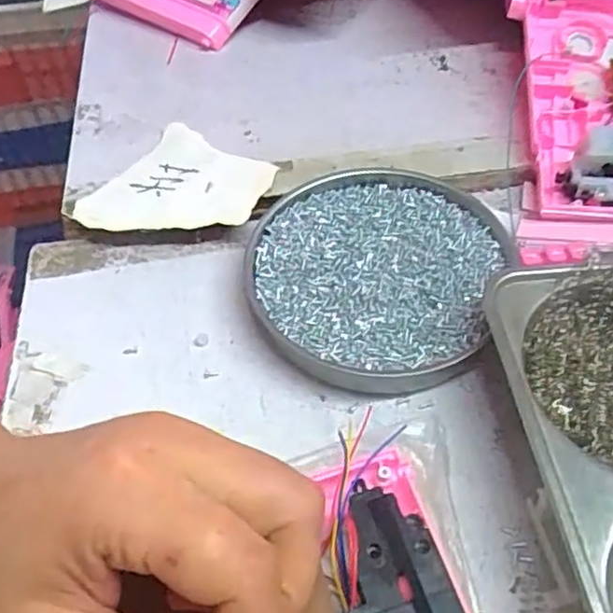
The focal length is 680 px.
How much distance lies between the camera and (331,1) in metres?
0.53

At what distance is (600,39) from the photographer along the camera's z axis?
42.7 centimetres

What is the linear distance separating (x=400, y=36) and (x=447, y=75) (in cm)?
6.2

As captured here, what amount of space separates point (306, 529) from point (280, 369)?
14.3cm

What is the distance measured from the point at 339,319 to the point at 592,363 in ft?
0.39

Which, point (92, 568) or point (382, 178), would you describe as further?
point (382, 178)

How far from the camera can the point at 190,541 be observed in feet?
0.58

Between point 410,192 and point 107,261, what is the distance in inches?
6.88

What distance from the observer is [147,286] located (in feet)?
1.22

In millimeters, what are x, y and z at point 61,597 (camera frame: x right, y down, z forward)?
(-64, 76, 188)

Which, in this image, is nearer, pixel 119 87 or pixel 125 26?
pixel 119 87

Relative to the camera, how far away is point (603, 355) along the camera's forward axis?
28.5cm

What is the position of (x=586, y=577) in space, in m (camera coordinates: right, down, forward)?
(0.094, 0.090, 0.229)

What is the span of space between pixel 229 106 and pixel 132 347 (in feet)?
0.63

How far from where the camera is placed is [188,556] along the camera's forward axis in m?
0.18

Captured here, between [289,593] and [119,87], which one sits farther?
[119,87]

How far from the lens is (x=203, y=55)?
1.615ft

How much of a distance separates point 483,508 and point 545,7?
0.32 metres

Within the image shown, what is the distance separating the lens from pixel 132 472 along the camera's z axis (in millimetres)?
185

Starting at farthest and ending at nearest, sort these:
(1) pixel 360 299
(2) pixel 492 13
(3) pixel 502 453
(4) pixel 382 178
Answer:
(2) pixel 492 13 → (4) pixel 382 178 → (1) pixel 360 299 → (3) pixel 502 453

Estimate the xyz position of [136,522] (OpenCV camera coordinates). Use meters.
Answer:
(-0.042, 0.054, 0.178)

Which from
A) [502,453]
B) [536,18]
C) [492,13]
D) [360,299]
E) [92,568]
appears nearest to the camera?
[92,568]

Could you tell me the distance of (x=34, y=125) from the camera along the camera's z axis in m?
1.20
